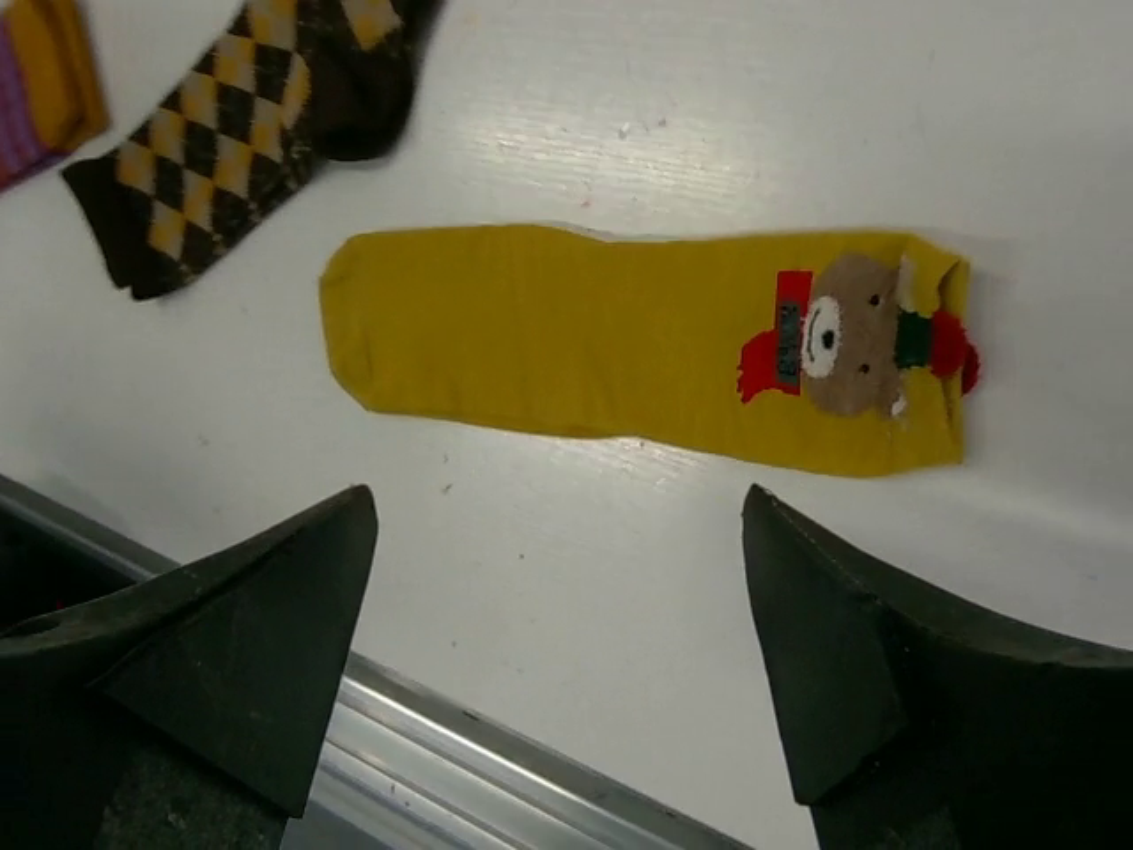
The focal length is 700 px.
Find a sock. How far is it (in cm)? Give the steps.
Position in the image: (521, 328)
Edge pixels: (644, 436), (648, 243)
Size in the image = sqrt((648 - 644)**2 + (436 - 243)**2) = 193 px
Real size ~ 7.6 cm
Depth = focal length * real size / size in the image = 700 * 7.6 / 193 = 27.6 cm
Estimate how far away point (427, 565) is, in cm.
34.6
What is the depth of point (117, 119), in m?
0.38
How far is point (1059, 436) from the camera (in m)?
0.23
